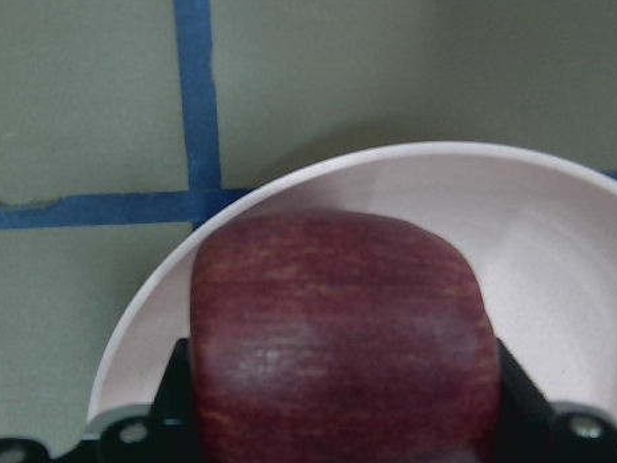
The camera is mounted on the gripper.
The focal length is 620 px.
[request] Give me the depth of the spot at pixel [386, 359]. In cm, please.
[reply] ~12.1 centimetres
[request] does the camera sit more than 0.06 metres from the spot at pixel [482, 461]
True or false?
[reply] True
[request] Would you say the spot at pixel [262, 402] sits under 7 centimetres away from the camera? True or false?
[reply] False
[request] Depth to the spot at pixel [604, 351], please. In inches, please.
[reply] ~8.0 inches
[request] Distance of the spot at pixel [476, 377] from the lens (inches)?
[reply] ~5.0 inches
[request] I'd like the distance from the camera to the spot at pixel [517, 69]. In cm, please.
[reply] ~17.8 centimetres
